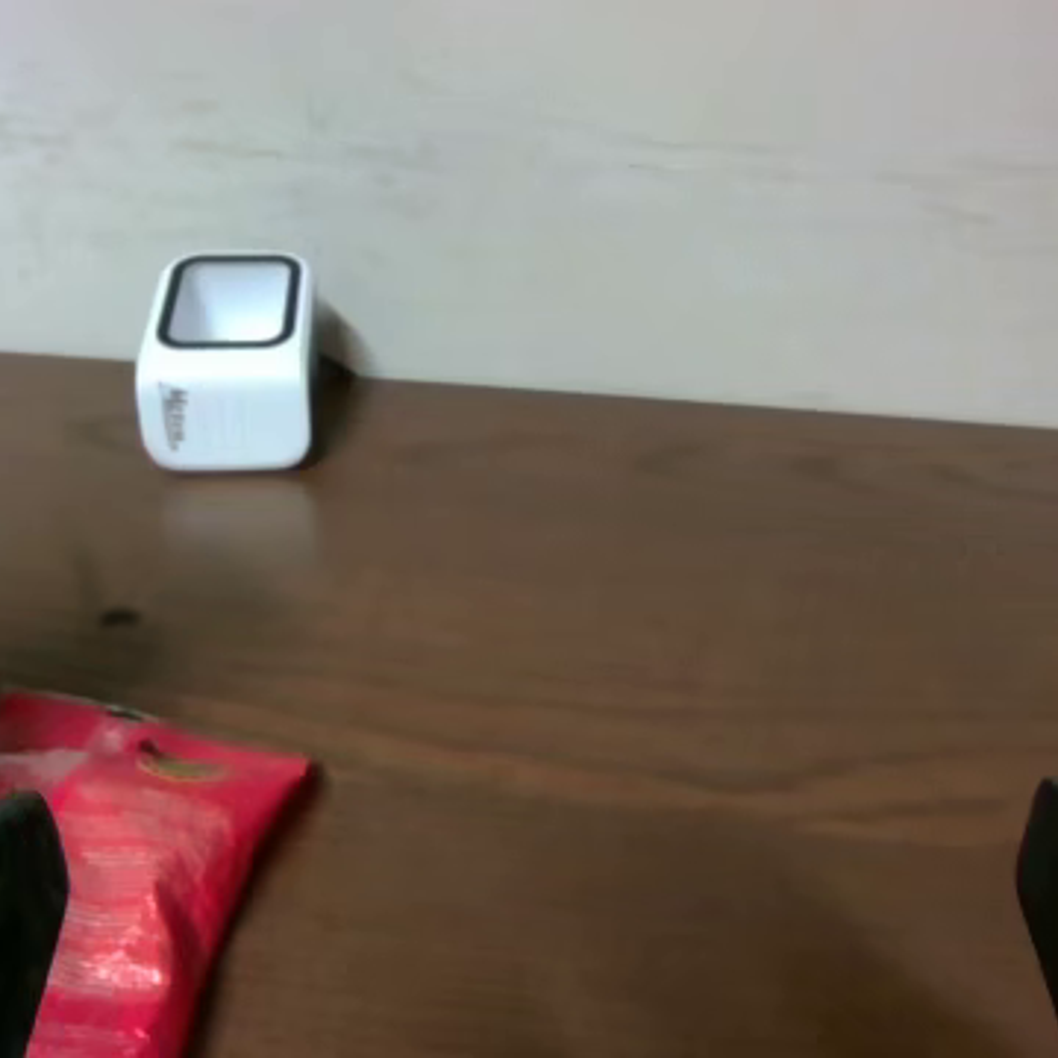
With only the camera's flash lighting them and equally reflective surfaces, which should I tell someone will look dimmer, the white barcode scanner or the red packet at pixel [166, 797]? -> the white barcode scanner
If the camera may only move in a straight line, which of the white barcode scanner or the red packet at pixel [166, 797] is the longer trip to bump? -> the white barcode scanner
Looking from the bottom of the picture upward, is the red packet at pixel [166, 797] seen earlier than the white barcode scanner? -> yes
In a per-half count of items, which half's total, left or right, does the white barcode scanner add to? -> left
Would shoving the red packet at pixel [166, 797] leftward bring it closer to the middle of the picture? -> no
